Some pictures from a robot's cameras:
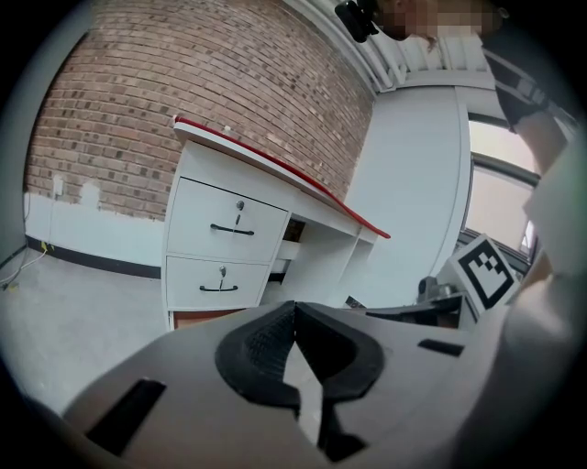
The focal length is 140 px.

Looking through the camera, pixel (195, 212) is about 279 mm away.
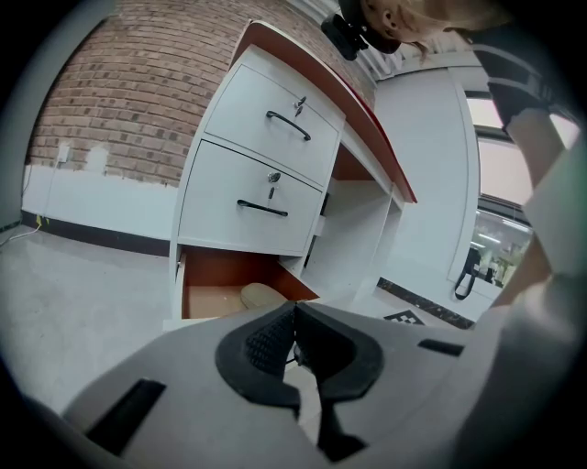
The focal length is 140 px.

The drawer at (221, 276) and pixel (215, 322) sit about 325 mm from each other.
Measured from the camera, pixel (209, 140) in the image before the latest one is 204 mm away.
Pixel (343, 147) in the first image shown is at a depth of 1241 mm.
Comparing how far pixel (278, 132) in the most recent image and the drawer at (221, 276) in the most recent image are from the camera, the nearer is pixel (278, 132) in the most recent image.
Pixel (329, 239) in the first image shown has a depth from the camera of 906 mm.
